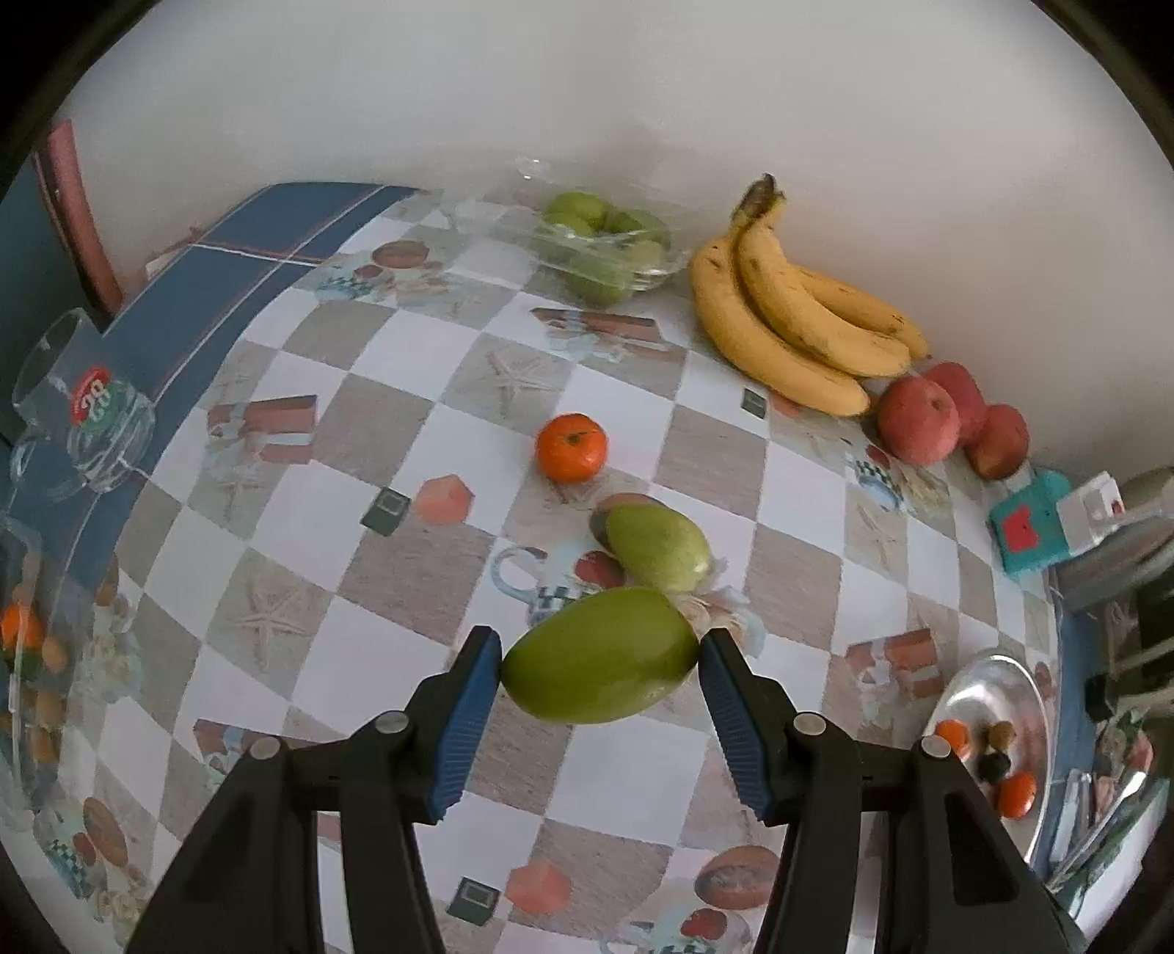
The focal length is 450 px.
Operator: What would the green pear measure tip to tip, in cm?
Robot: 5.4
Operator: What would you say the width of the green pear is, in cm?
Robot: 3.8
Operator: What width must the gripper clear to close on the orange, in cm?
Robot: 3.7
Operator: If I'm looking through this camera, how far away is the orange, in cm?
Robot: 22.5
Operator: Between the large green mango and the green pear, which is nearer the lens?
Robot: large green mango
